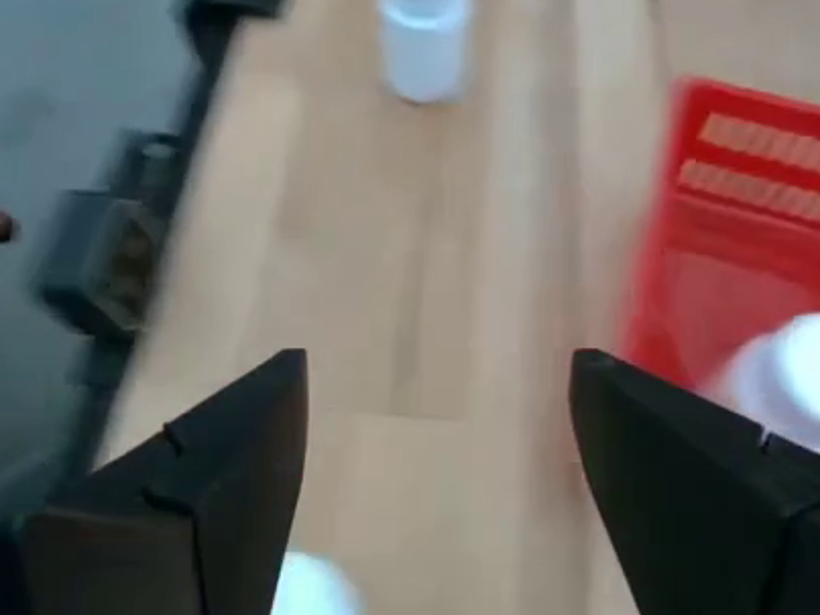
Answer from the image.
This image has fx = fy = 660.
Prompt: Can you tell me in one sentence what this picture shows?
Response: A blurry view past two dark gripper fingers shows a wooden surface with a few white objects and a red plastic container on the right.

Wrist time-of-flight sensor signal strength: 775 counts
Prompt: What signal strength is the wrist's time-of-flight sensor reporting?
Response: 775 counts

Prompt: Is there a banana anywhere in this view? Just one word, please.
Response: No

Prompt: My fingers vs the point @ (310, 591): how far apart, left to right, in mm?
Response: From here, 32 millimeters left.

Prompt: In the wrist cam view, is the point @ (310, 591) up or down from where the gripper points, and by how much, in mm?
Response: Target offset 131 millimeters down.

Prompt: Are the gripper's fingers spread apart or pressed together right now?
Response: The gripper's fingers are spread apart.

